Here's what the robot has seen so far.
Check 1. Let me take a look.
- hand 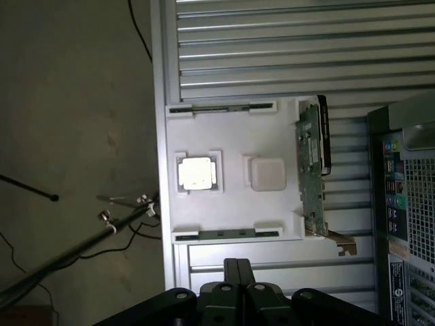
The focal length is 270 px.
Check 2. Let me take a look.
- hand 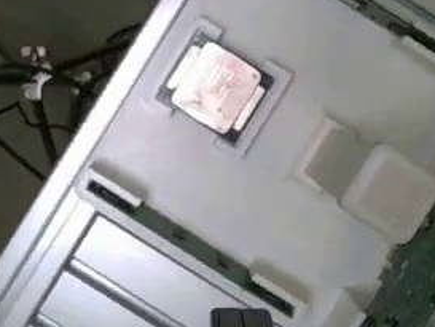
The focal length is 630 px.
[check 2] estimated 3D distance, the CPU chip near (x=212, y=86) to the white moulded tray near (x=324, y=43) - 7.2 cm
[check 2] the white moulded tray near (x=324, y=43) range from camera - 36.9 cm
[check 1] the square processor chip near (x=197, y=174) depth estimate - 35.8 cm
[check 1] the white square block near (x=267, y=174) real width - 3.0 cm
